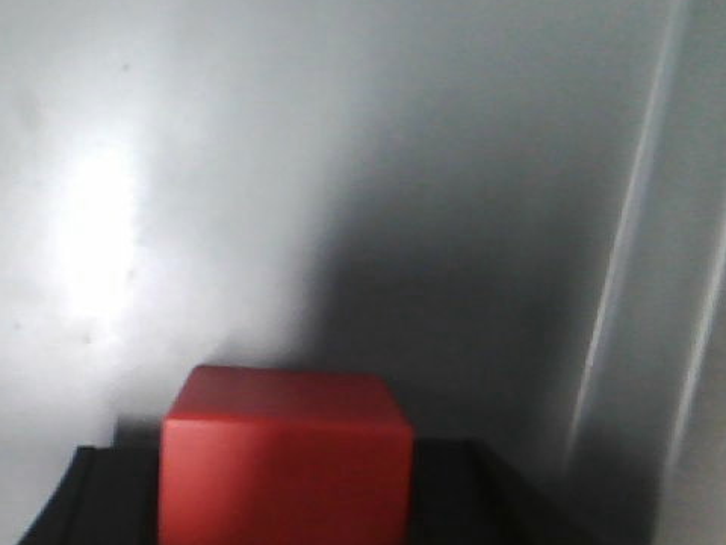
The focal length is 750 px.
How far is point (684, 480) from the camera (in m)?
0.14
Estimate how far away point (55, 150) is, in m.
0.14
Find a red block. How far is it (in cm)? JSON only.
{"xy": [286, 464], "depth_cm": 10.5}
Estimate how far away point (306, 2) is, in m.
0.14
